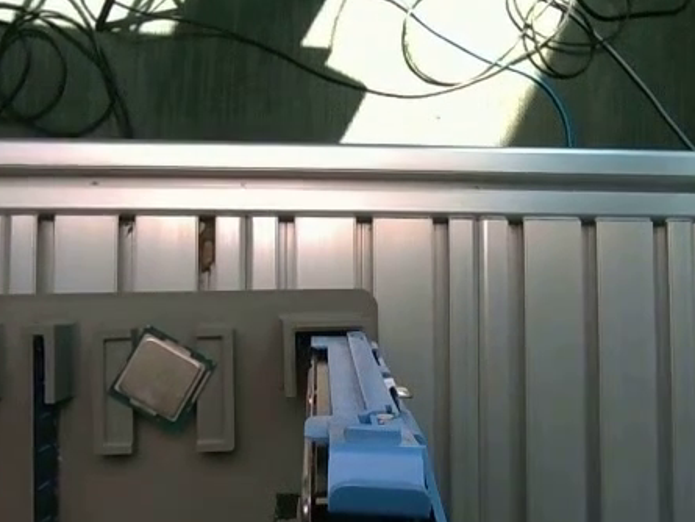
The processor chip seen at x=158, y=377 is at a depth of twenty-eight centimetres.
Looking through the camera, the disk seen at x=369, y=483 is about eleven centimetres away.
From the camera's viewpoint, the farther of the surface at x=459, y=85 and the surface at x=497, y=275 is the surface at x=459, y=85.
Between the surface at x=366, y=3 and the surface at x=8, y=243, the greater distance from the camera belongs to the surface at x=366, y=3.
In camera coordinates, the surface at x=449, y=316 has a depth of thirty-two centimetres.
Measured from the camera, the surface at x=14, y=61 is one hundred thirteen centimetres away.
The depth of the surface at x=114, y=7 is one hundred fifteen centimetres.
